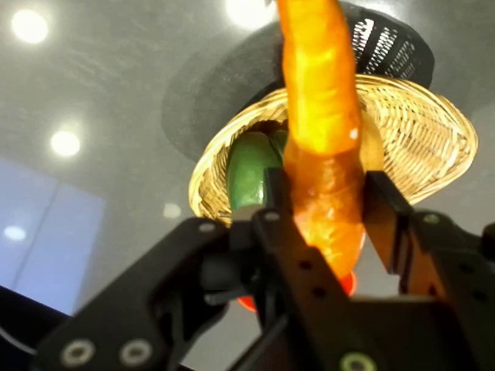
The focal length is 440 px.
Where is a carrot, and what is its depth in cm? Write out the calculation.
Position in the image: (320, 98)
Opposite edges: (287, 120), (361, 115)
Size in pixels = sqrt((361 - 287)**2 + (120 - 115)**2) = 74 px
Actual size ~ 2.6 cm
Distance = focal length * actual size / size in pixels = 440 * 2.6 / 74 = 15.5 cm
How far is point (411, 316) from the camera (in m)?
0.091
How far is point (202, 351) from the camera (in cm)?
73.6
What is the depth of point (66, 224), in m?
0.520
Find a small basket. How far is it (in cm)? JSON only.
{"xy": [427, 135], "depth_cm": 38.5}
